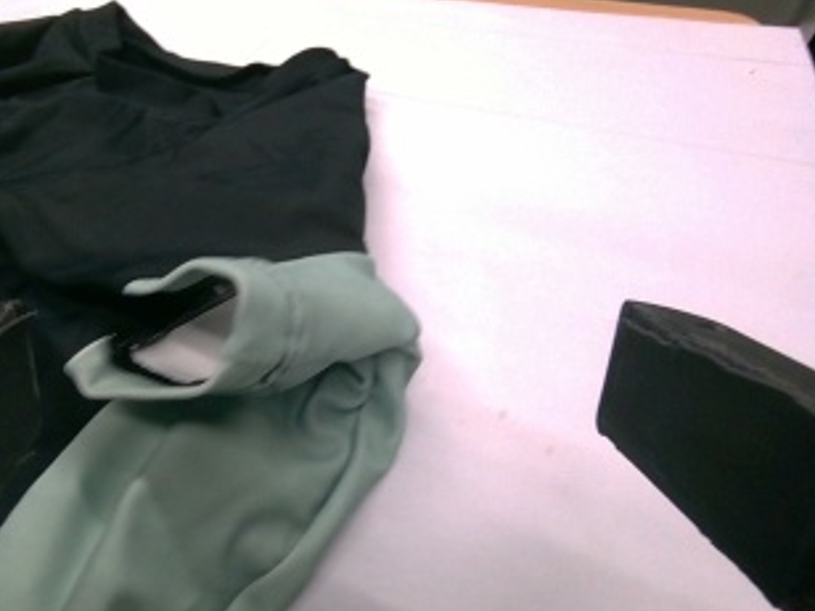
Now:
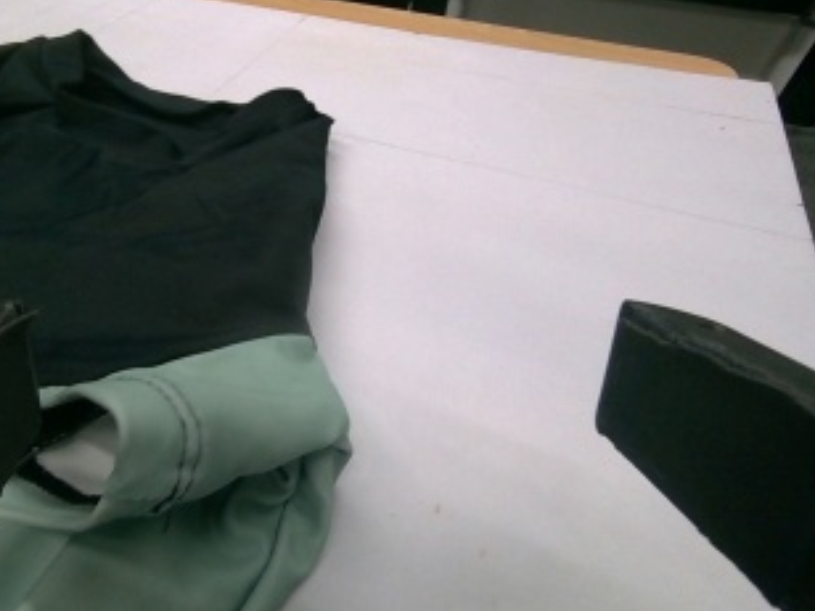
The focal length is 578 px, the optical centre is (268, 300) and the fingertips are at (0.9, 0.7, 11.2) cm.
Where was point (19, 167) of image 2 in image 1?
[69, 128]
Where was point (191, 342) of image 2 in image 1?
[267, 254]
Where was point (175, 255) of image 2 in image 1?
[236, 190]
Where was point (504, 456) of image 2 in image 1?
[561, 366]
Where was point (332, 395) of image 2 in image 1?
[401, 302]
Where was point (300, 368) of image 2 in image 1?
[371, 277]
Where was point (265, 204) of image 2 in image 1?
[315, 145]
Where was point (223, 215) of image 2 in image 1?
[277, 155]
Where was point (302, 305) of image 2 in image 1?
[360, 230]
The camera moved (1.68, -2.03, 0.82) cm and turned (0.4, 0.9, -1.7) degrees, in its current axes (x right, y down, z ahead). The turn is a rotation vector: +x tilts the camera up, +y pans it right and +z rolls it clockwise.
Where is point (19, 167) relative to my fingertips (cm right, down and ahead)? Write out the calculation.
Match in image 1: (69, 128)
Lens distortion: small
With the camera's turn undone = (69, 128) rotated by (-0.4, -0.9, 1.7) degrees = (64, 125)
Parallax in x = 64 − 19 = 45 px
Pixels from centre = 64 − 268 = -204 px
Depth = (focal length × move right − pixels from centre × move ahead) / parallax = (578 × 1.68 − (-204) × 0.82) / 45 = (971.04 − (-167.28)) / 45 = 1138.32 / 45 = 25.3 cm
Right of the camera = (x − centre x) × depth / focal length = (19 − 268) × 25.3 / 578 = -10.9 cm
Down from the camera = (y − centre y) × depth / focal length = (167 − 300) × 25.3 / 578 = -5.8 cm
Offset = (right, down, depth) − fingertips = (-10.9, -5.8, 25.3) − (0.9, 0.7, 11.2) = (-11.8, -6.5, 14.1) cm
Between the fingers? no
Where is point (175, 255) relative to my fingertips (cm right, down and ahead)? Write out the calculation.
Match in image 1: (236, 190)
Lens distortion: small
With the camera's turn undone = (236, 190) rotated by (-0.4, -0.9, 1.7) degrees = (230, 193)
Parallax in y = 193 − 255 = -62 px
Pixels from centre = 193 − 300 = -107 px
Depth = (focal length × move down − pixels from centre × move ahead) / parallax = (578 × (-2.03) − (-107) × 0.82) / (-62) = (-1173.34 − (-87.74)) / (-62) = -1085.6 / (-62) = 17.5 cm
Right of the camera = (x − centre x) × depth / focal length = (175 − 268) × 17.5 / 578 = -2.8 cm
Down from the camera = (y − centre y) × depth / focal length = (255 − 300) × 17.5 / 578 = -1.4 cm
Offset = (right, down, depth) − fingertips = (-2.8, -1.4, 17.5) − (0.9, 0.7, 11.2) = (-3.7, -2.1, 6.3) cm
Between the fingers? no
